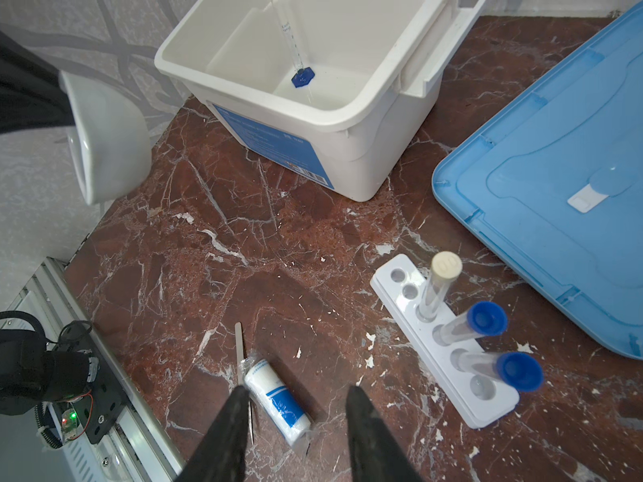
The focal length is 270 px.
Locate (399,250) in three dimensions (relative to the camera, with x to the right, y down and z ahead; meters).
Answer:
(0.091, 0.011, 0.339)

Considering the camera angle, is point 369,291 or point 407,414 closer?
point 407,414

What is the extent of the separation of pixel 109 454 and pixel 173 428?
106mm

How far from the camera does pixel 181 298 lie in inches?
15.89

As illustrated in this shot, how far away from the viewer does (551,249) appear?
0.293 metres

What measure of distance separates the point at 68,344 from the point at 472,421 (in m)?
0.585

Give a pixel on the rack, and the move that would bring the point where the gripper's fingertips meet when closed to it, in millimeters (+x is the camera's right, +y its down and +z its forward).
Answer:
(457, 388), offset (121, 62, 143)

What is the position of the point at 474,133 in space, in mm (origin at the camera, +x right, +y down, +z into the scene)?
(180, -120, 346)

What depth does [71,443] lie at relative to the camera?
0.362 m

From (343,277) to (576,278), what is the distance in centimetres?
22.1

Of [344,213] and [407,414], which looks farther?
[344,213]

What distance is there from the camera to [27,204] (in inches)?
19.29

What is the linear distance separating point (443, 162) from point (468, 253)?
0.108m

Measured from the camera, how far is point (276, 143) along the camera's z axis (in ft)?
1.132

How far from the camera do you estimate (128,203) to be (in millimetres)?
526

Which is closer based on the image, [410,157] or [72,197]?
[410,157]

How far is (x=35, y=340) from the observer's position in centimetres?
31.3

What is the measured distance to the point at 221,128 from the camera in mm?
522
